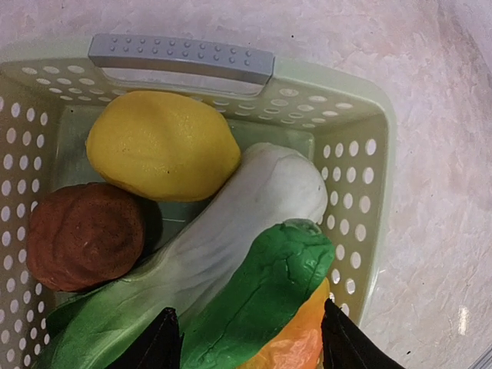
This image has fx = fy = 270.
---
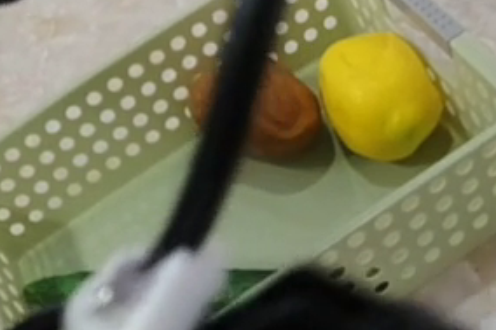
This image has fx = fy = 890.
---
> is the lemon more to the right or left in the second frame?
Right
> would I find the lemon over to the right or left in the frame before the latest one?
Left
